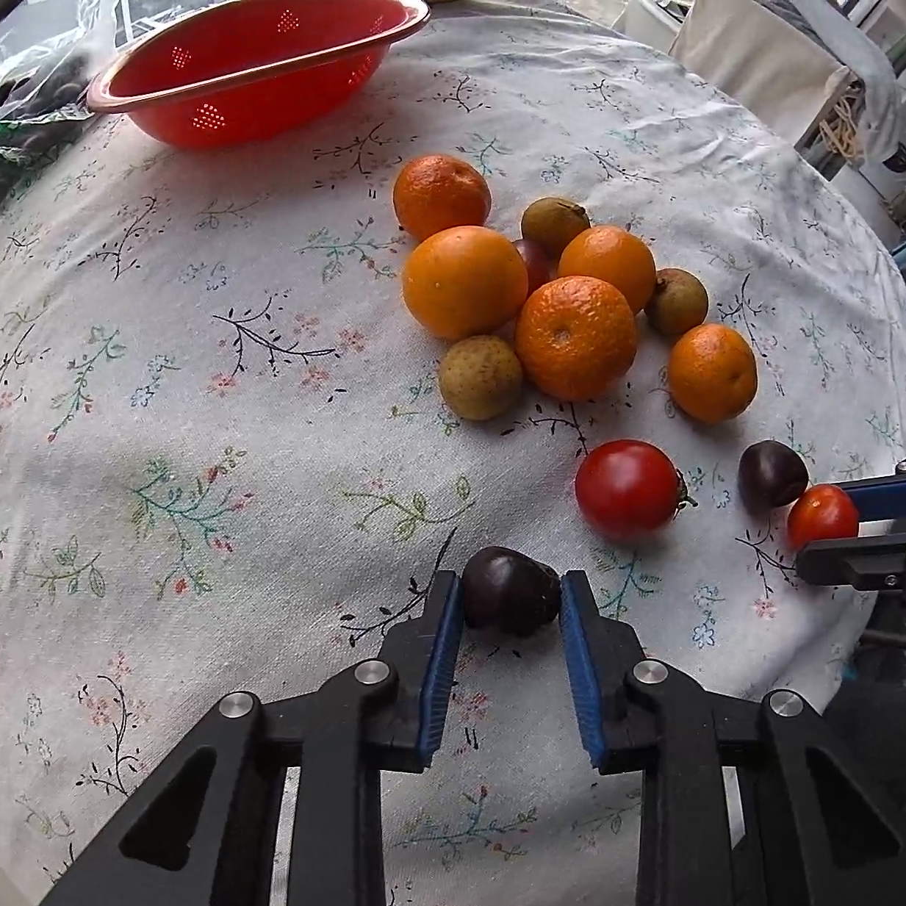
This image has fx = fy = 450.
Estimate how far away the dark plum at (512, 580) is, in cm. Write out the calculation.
Real size ~ 2.2 cm
Opposite edges: (503, 632), (518, 551)
Size in pixels = sqrt((518 - 503)**2 + (632 - 551)**2) = 82 px
Distance from the camera = focal length * real size / size in pixels = 450 * 2.2 / 82 = 12.1 cm
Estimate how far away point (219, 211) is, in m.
0.146
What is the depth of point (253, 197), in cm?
15.2
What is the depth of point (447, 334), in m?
0.138
